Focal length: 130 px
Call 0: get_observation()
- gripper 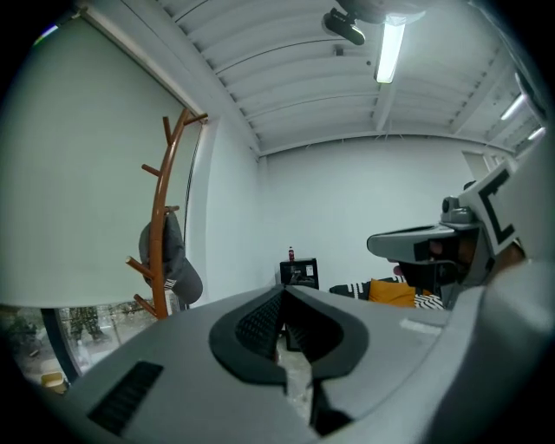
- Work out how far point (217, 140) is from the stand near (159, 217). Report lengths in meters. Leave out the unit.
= 1.14
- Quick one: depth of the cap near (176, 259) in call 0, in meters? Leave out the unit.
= 0.30
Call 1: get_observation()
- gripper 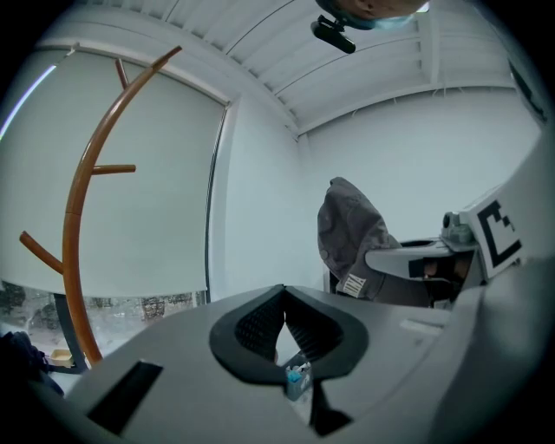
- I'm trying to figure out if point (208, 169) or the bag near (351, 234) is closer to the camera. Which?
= bag near (351, 234)
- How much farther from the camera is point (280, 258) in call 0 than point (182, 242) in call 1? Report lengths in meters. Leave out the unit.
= 1.07
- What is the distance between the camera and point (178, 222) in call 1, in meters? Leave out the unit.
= 0.68
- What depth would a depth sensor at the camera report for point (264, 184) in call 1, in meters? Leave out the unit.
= 1.01
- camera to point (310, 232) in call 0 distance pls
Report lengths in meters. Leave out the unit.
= 1.72
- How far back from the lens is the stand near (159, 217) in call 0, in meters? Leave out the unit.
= 0.28
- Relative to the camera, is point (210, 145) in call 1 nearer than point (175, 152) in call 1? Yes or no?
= No
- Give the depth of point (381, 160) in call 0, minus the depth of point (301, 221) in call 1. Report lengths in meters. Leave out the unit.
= 0.25
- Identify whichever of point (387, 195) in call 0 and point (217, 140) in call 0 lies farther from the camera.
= point (387, 195) in call 0
